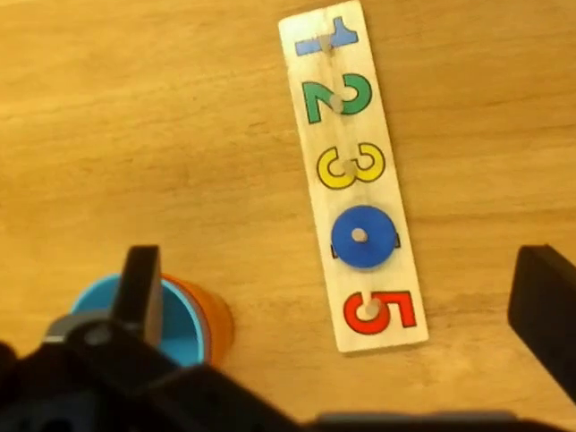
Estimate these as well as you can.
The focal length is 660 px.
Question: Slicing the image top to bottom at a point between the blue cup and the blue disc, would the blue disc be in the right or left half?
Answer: right

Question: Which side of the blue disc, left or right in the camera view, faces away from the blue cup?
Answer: right

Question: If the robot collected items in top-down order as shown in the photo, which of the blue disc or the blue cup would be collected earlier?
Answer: the blue disc

